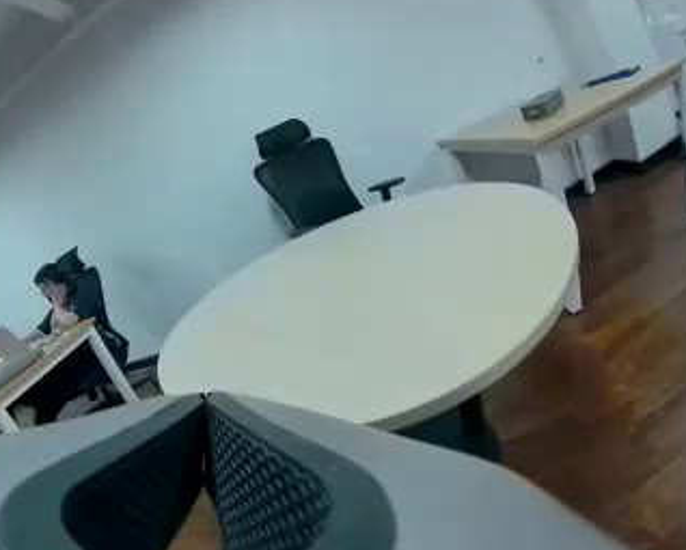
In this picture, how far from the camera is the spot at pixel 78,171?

It's about 153.3 cm away.

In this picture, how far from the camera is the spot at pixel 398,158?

It's about 179.4 cm away.

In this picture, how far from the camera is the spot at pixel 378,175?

It's about 181.6 cm away.

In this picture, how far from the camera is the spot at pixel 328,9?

It's about 145.0 cm away.

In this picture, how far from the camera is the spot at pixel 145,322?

It's about 198.2 cm away.

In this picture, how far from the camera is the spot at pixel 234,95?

It's about 155.0 cm away.

